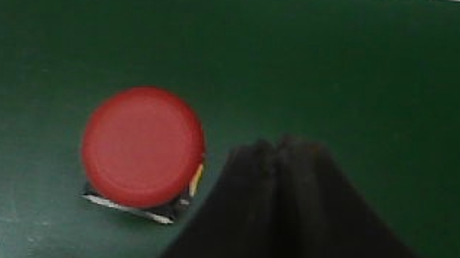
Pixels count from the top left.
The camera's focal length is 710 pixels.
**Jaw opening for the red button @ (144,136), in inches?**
1.7 inches

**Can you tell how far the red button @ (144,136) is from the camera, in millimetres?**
253 millimetres

